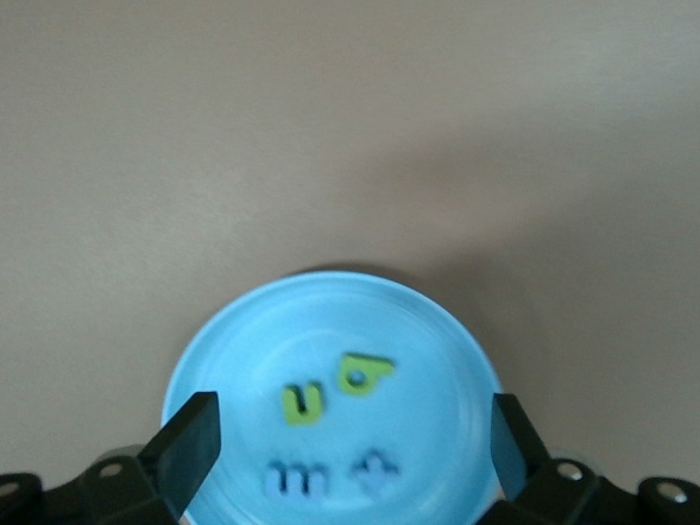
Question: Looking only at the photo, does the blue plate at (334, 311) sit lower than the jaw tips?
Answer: No.

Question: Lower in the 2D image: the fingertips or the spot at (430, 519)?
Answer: In the 2D image, the spot at (430, 519) appears lower than the fingertips.

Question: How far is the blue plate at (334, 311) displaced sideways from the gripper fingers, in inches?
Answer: It comes to 0.8 in left.

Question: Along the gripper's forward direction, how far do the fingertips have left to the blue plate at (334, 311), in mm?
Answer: Looks like 117 mm.

